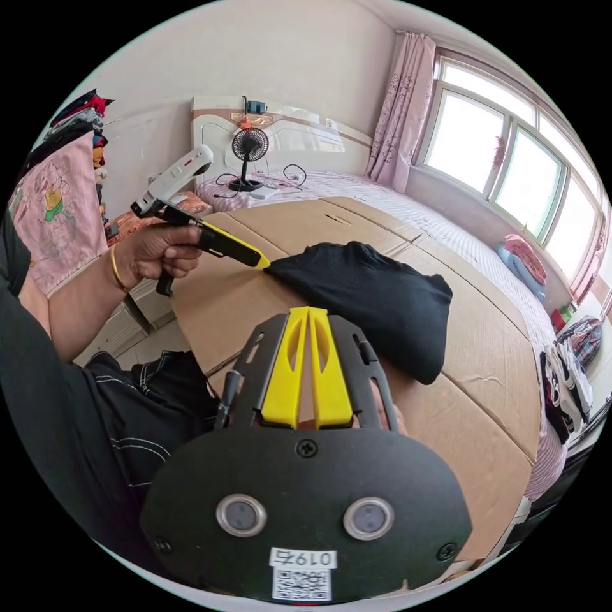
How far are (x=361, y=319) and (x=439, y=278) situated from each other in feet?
0.767

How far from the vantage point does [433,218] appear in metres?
1.261

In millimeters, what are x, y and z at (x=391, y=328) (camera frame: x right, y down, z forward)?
(113, 26, 227)

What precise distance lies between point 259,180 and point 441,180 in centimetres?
207.4

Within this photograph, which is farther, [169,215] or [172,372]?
[172,372]

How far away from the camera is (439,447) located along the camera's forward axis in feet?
0.509

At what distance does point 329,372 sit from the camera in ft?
0.246

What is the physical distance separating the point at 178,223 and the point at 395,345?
1.078ft

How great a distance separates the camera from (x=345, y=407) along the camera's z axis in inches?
2.42

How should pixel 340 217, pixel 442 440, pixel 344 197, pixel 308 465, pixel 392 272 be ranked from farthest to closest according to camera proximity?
pixel 344 197 → pixel 340 217 → pixel 392 272 → pixel 442 440 → pixel 308 465

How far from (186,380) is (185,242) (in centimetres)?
18.9

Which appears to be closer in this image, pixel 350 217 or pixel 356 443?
pixel 356 443

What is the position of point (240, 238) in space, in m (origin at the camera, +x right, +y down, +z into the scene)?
(-0.174, -0.182, 0.417)

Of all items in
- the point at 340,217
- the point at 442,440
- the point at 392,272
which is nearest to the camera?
the point at 442,440

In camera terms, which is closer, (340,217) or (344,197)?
(340,217)

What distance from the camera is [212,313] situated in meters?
0.260

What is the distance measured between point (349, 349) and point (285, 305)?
213 mm

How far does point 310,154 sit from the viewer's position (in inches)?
47.95

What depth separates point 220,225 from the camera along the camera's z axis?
46.0 cm

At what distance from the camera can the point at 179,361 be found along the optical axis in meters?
0.223

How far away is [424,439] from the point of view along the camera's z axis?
16.5 cm

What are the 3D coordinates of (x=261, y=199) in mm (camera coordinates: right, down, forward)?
(-209, -490, 693)

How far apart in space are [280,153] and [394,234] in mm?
1126
